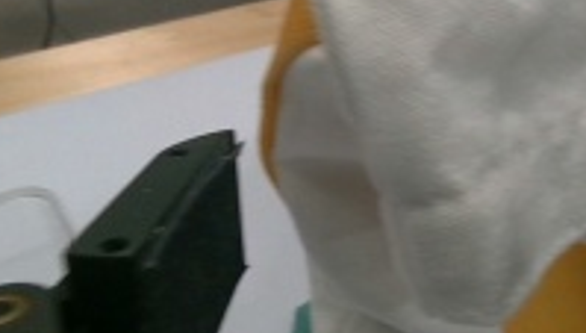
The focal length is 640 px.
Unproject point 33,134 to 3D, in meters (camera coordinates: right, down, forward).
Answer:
(-0.137, -0.018, 0.369)

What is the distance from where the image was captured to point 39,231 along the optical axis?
12.42 inches

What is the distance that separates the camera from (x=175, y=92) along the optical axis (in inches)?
15.66

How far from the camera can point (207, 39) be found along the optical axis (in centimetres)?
47.9

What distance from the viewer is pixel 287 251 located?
301 mm

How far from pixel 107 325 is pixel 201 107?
1.045ft

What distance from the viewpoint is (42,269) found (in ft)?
0.98

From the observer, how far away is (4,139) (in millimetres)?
366

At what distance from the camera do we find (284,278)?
0.950 feet

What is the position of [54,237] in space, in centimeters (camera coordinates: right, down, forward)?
(-10.7, 3.2, 31.2)

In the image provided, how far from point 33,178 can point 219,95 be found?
111mm

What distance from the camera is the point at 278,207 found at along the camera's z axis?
1.060 feet

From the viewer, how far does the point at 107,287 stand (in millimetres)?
72

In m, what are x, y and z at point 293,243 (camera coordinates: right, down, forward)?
(0.001, 0.036, 0.305)
